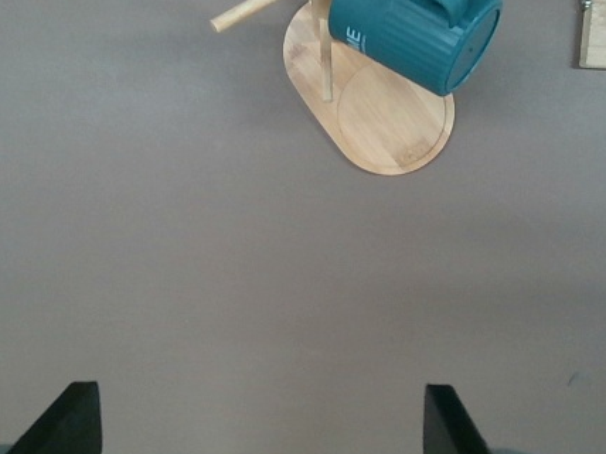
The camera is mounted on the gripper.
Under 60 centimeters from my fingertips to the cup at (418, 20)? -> yes
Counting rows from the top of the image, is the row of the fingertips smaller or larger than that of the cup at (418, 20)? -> larger
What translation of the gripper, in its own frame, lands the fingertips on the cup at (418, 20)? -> 8.9 centimeters to the right, then 16.8 centimeters up, then 20.8 centimeters forward
